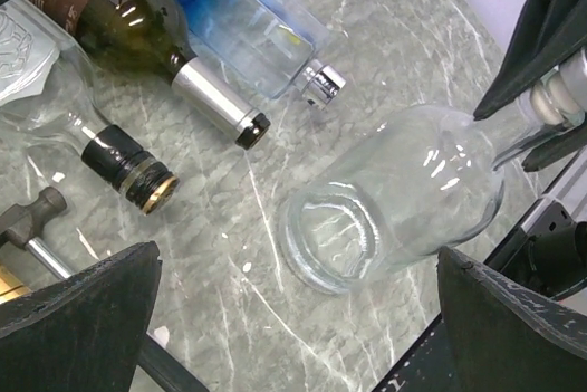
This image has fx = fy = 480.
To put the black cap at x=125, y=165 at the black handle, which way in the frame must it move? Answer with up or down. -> down
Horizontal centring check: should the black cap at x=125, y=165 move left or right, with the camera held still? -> right
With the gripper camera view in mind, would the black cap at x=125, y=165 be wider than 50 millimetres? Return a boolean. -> false
